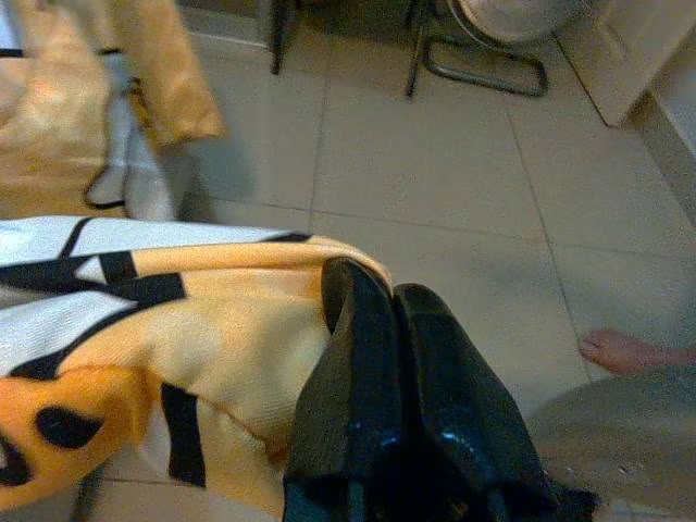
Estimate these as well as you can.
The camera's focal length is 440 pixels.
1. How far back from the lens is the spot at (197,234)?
The camera is 12.3 cm from the spot at (197,234).
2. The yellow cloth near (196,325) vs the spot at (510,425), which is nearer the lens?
It looks like the spot at (510,425) is nearer.
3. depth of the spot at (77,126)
That's 34.8 cm.
